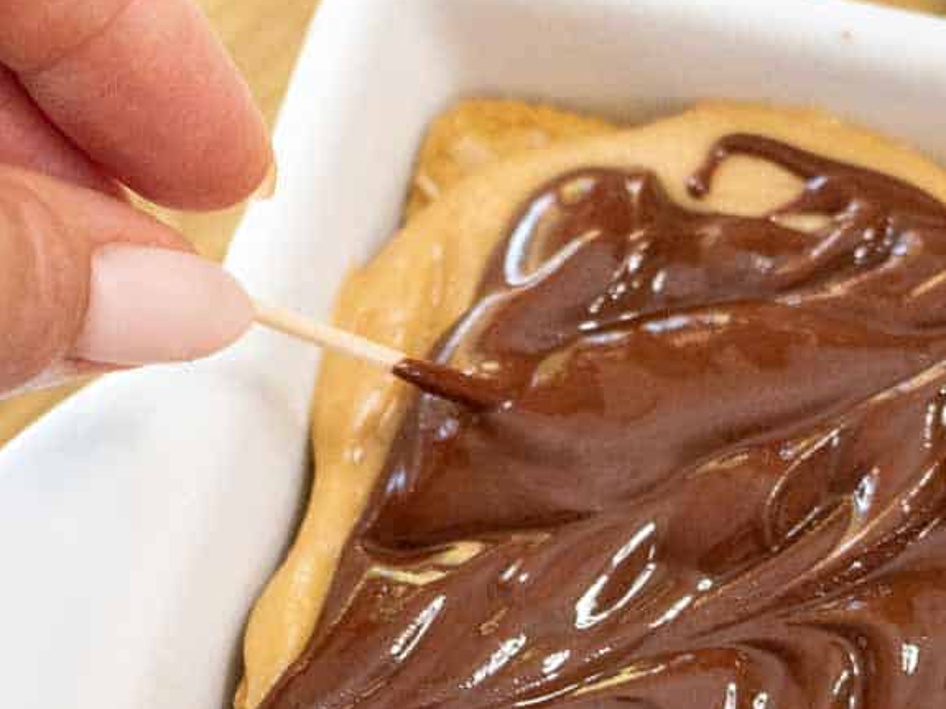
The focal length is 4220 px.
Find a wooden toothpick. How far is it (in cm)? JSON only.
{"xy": [380, 356], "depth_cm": 40.7}
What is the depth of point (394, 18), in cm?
42.6
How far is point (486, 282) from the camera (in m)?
0.425
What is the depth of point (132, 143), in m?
0.403
